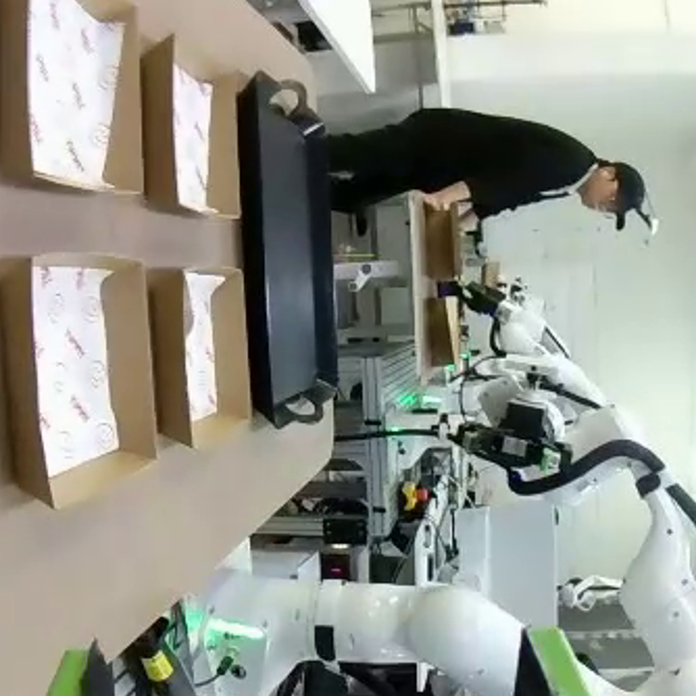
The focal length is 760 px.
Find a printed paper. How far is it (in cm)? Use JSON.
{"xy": [78, 417], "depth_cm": 48.5}
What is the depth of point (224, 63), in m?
0.74
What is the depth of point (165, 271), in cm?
62.1
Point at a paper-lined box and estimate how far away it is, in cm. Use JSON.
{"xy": [71, 307], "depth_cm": 47.7}
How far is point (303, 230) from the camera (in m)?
0.95
